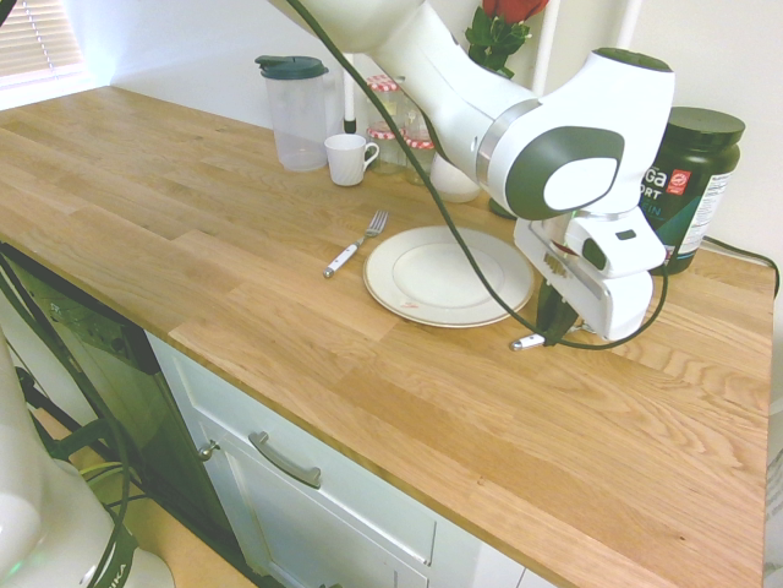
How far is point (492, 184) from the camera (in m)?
0.406
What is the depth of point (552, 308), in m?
0.593
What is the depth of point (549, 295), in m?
0.581
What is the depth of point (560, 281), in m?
0.540
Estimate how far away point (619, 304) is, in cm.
45.4
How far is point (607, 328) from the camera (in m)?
0.476
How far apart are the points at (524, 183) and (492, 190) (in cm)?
3.7
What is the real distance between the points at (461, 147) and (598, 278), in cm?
18.3
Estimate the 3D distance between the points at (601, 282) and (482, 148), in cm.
17.6
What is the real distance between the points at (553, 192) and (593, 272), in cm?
12.2
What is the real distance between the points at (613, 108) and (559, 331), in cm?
28.4
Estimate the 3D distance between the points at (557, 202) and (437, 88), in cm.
14.8
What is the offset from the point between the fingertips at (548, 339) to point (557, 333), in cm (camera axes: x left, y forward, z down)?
0.1, -3.5, -1.1
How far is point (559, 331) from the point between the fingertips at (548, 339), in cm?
4.0
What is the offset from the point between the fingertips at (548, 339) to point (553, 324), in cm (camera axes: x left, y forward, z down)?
0.7, -3.8, -2.3
